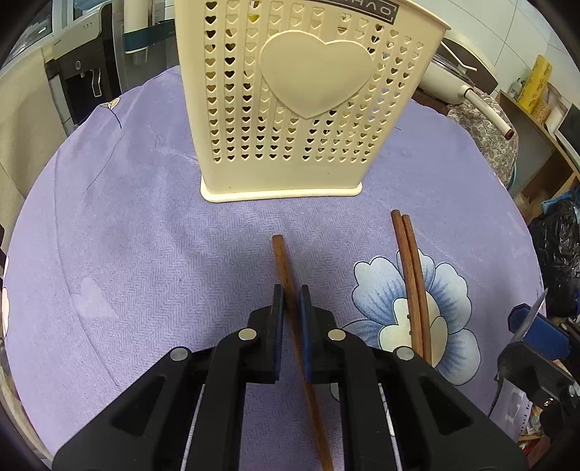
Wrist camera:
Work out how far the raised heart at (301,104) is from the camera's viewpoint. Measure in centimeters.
Looks like 10.4 centimeters.
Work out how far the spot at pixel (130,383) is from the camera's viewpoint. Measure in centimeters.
Looks like 8.3 centimeters.
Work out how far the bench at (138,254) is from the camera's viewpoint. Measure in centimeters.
Looks like 12.8 centimeters.
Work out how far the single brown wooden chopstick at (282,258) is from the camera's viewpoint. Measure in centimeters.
Looks like 14.2 centimeters.
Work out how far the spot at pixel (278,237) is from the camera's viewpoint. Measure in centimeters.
Looks like 15.0 centimeters.
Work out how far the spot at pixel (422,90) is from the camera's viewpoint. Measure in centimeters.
Looks like 47.6 centimeters.
